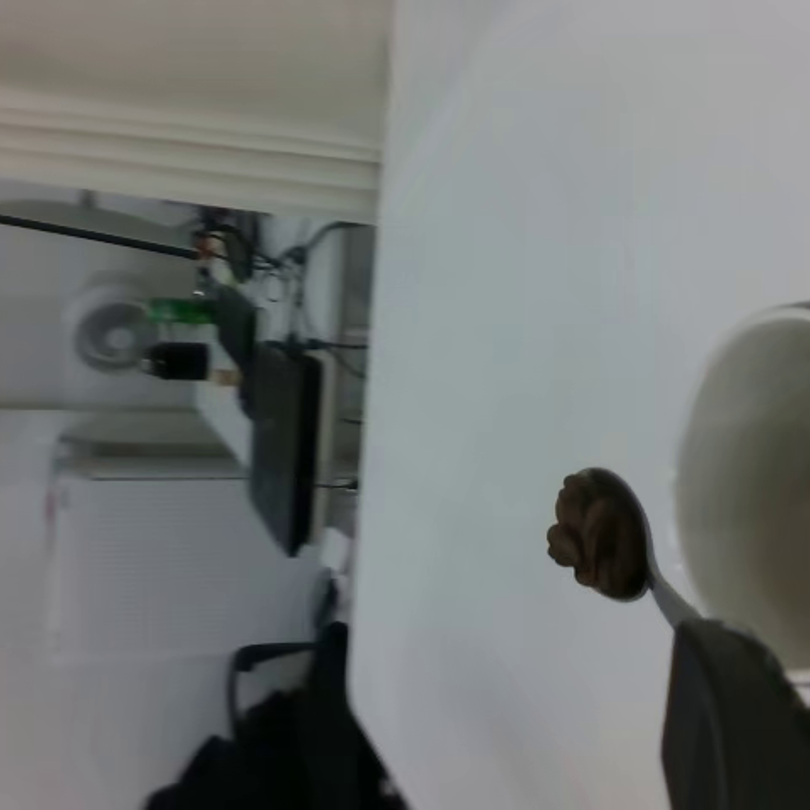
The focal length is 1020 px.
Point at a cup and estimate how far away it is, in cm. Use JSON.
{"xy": [802, 442], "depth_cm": 23.7}
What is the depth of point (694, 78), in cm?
40.4
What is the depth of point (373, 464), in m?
0.813
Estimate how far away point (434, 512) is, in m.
0.678
